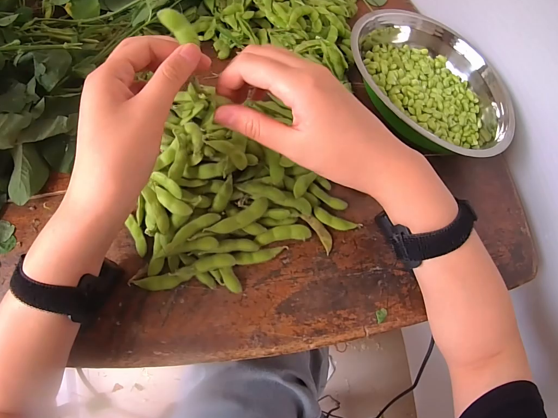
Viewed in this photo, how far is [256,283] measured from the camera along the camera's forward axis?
286mm

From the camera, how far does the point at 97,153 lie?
0.167 meters

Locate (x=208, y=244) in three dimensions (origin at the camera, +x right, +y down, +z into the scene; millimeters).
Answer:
(-58, 29, 269)

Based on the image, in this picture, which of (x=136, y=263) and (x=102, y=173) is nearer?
(x=102, y=173)

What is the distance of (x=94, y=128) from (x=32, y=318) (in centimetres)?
13.2

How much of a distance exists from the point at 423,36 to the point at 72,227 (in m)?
0.436

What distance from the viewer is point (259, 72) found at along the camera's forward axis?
0.195 metres

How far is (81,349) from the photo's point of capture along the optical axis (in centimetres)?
24.2

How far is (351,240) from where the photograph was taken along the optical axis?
31.1 cm

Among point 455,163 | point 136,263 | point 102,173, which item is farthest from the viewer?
point 455,163

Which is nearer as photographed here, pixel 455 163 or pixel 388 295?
pixel 388 295

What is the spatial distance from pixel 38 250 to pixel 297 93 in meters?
0.187

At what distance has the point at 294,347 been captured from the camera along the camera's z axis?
270 mm

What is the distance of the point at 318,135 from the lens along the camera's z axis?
204mm

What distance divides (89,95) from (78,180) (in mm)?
52

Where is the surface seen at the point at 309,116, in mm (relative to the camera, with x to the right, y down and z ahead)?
(20, -56, 198)

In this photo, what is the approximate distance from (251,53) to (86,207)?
0.462ft

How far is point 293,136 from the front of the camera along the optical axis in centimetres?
21.1

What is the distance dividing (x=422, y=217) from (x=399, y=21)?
0.868 ft

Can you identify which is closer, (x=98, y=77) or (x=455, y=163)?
(x=98, y=77)

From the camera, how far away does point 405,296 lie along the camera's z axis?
0.974 ft

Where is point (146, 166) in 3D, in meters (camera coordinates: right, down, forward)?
(-0.077, -0.026, 0.184)

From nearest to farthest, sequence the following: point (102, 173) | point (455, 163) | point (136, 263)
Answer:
point (102, 173) → point (136, 263) → point (455, 163)
